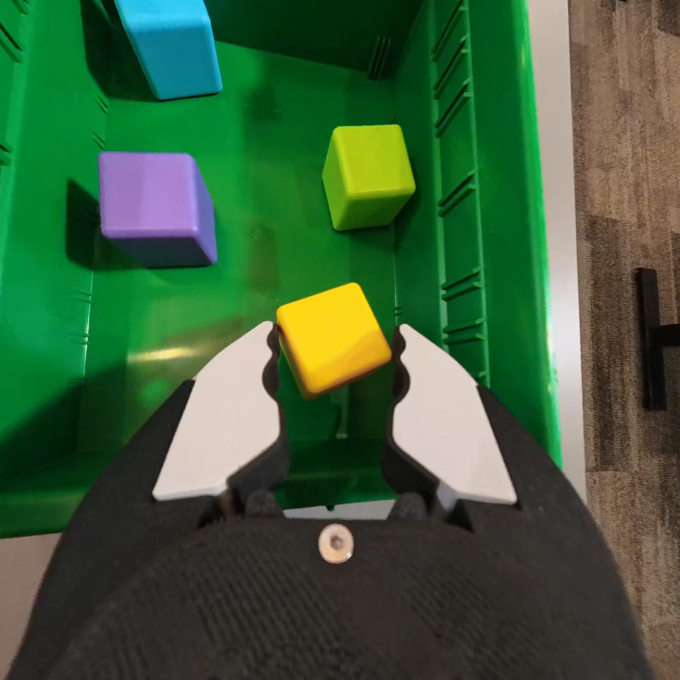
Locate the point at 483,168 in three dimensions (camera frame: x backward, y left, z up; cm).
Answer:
(-13.2, -6.4, 7.7)

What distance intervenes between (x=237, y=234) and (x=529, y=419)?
18.2cm

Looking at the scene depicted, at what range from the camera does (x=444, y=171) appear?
0.519 feet

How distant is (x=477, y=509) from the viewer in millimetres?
60

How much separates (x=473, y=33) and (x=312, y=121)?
10.5cm

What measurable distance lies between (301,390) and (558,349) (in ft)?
0.69

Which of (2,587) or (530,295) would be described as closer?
(530,295)

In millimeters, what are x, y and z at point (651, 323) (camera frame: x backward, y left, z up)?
(-1151, -1217, 62)

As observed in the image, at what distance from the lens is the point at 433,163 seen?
163 millimetres

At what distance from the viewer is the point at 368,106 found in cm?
21.4

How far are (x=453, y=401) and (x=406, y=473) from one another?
0.03 meters

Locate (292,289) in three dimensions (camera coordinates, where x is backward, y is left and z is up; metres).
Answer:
(-0.188, 0.031, 0.032)

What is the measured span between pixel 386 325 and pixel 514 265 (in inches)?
3.68

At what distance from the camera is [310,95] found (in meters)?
0.20

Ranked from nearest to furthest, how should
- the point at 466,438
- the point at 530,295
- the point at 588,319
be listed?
the point at 466,438, the point at 530,295, the point at 588,319

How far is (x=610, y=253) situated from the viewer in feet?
3.91

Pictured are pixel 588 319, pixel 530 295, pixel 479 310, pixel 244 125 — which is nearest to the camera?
pixel 530 295

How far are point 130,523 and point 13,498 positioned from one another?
99mm

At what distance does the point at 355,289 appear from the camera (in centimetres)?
13.7

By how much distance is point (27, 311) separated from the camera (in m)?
0.12

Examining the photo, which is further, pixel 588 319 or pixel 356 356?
pixel 588 319

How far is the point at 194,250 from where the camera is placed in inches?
6.00
